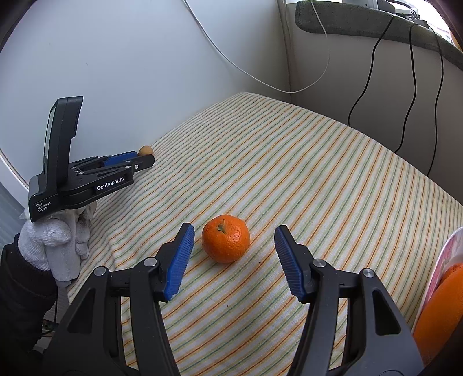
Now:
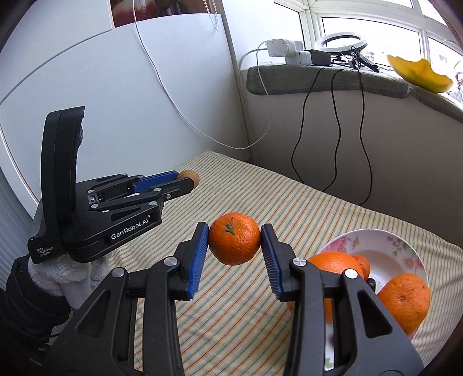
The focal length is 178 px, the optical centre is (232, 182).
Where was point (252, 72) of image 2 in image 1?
[302, 6]
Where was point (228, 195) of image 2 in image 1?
[289, 149]
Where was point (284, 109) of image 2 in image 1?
[346, 52]
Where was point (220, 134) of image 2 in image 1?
[260, 72]
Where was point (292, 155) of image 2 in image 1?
[351, 112]
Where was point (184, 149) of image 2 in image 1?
[212, 86]
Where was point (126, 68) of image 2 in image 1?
out of view
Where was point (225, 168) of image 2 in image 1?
[275, 112]
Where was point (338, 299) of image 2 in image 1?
on the gripper
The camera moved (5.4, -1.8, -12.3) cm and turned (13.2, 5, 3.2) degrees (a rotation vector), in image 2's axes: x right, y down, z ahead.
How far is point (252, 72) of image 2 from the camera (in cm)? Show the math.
Same point in image 1: (302, 6)
Lens distortion: too large to triangulate
Estimated depth ≈ 42.2 cm
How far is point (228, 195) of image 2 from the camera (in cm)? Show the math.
Same point in image 1: (289, 149)
Lens distortion: small
Corrected for the turn = (289, 149) rotated by (-13.2, -5, -3.2) degrees = (271, 188)
Disparity in x = 271 - 228 = 43 px
Pixels from centre = 271 - 232 = 39 px
Depth = (focal length * move right - pixels from centre * move ahead) / disparity = (178 * 5.4 - 39 * (-12.3)) / 43 = (961.2 - (-479.7)) / 43 = 1440.9 / 43 = 33.5 cm
